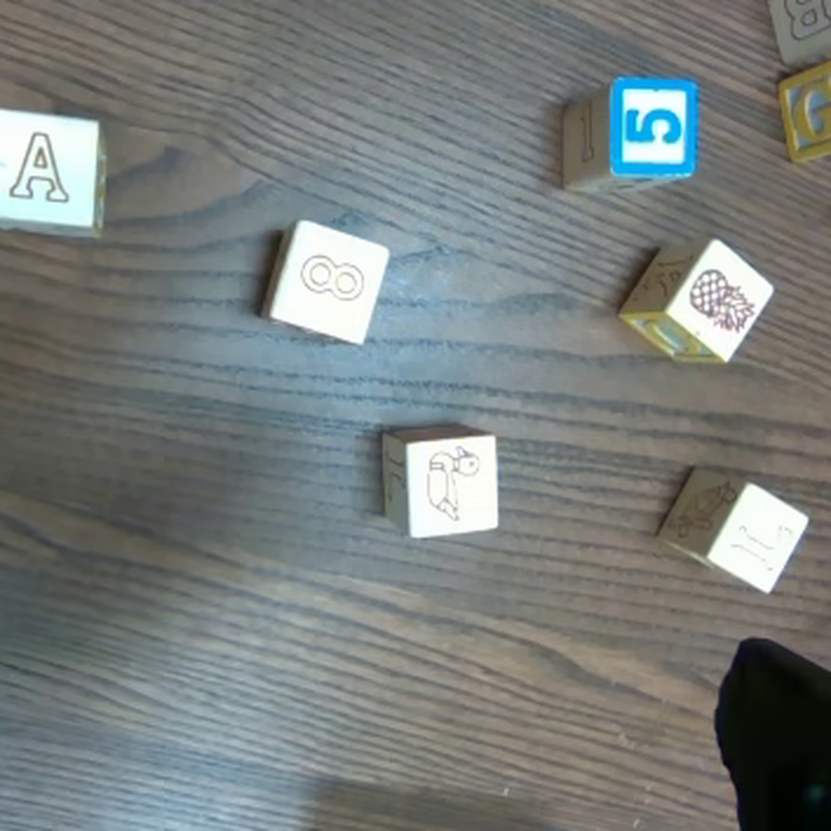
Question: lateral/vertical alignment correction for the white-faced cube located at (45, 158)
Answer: Left: 7.4 cm, then up: 4.3 cm.

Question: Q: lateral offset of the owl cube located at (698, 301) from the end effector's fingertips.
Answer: Right: 12.6 cm.

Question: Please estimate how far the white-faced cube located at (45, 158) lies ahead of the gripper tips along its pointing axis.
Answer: About 14.7 cm.

